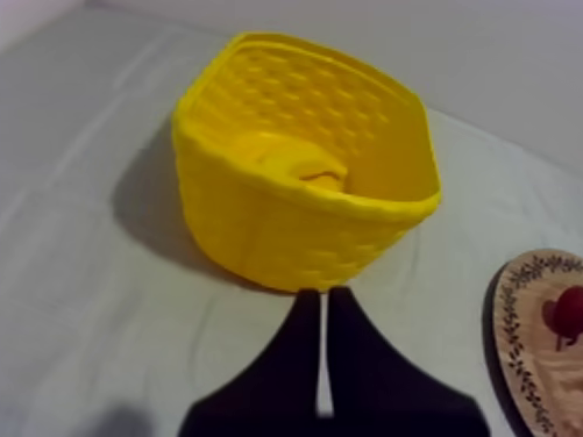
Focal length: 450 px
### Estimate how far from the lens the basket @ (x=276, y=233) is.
I'd estimate 11.3 in.

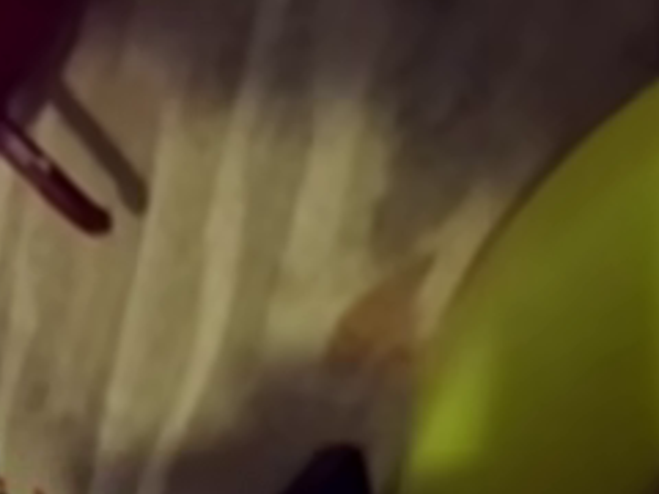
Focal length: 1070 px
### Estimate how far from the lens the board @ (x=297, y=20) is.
I'd estimate 5.9 in.

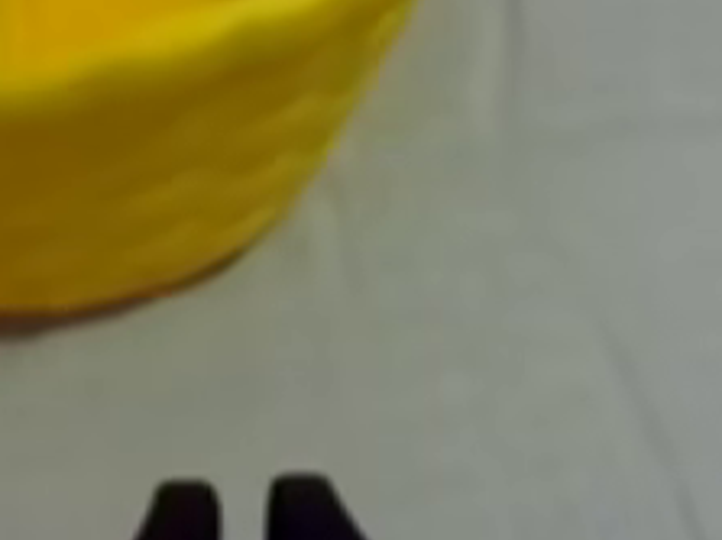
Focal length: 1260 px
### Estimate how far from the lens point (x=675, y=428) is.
I'd estimate 11.7 in.

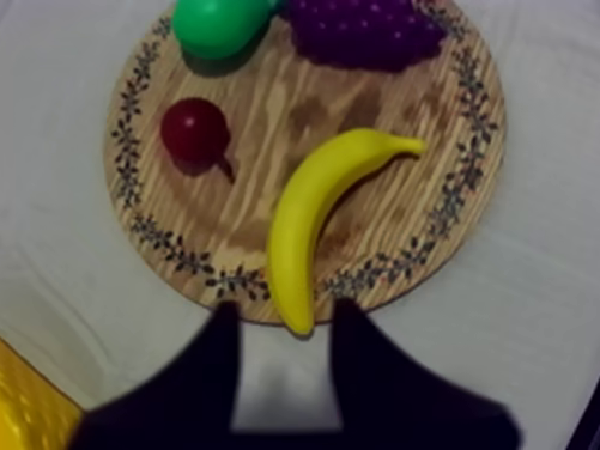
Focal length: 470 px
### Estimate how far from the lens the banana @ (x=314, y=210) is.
I'd estimate 12.1 in.

